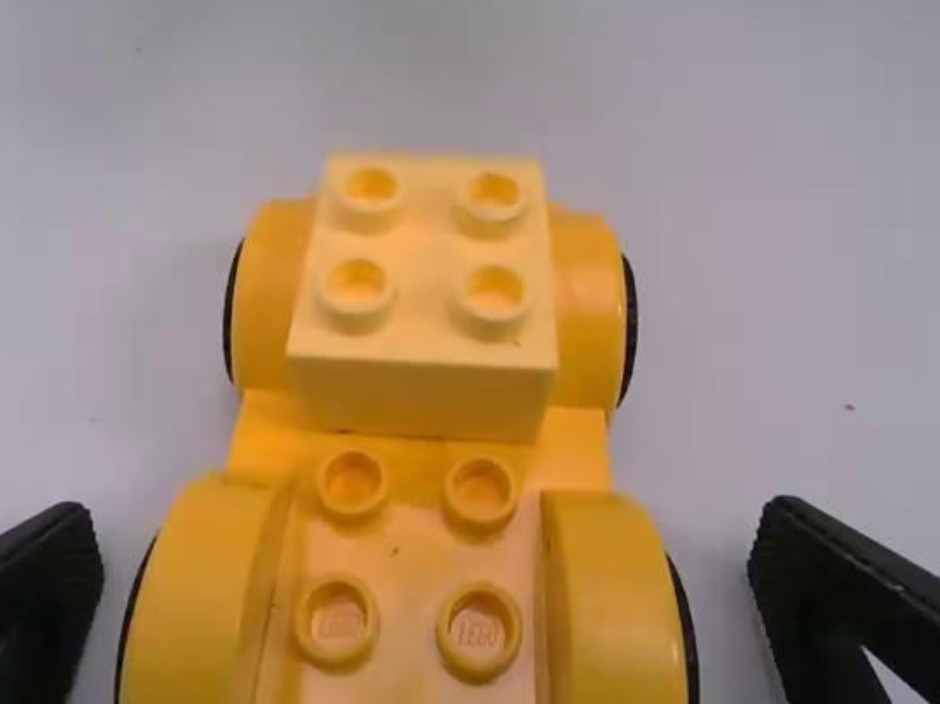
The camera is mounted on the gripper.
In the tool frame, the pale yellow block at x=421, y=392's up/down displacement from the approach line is 0.9 inches up.
